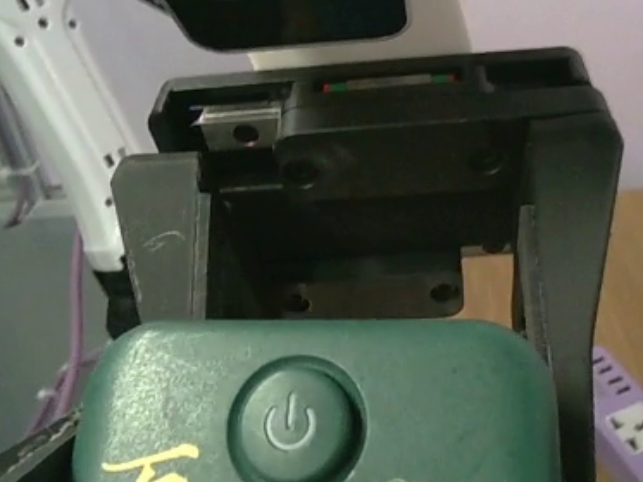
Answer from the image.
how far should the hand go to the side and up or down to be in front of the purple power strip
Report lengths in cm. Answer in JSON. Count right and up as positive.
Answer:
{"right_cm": 16, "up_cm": -27}
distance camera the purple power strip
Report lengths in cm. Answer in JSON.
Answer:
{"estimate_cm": 45}
